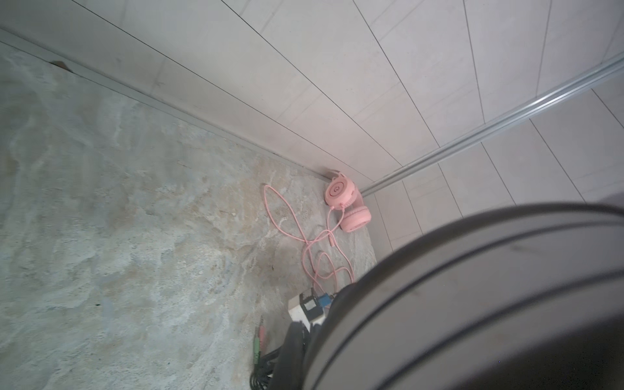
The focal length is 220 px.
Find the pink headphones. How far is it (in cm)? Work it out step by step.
Pixel: (343, 195)
Edge pixels: (332, 179), (360, 227)
Size in pixels = √((360 − 332)² + (227 − 179)²) = 56 px
Real size ≈ 16.7 cm
Depth = focal length × real size / size in pixels = 220 × 16.7 / 56 = 65.6 cm
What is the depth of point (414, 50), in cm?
43.3
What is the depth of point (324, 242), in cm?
61.7
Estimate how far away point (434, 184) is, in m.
0.792
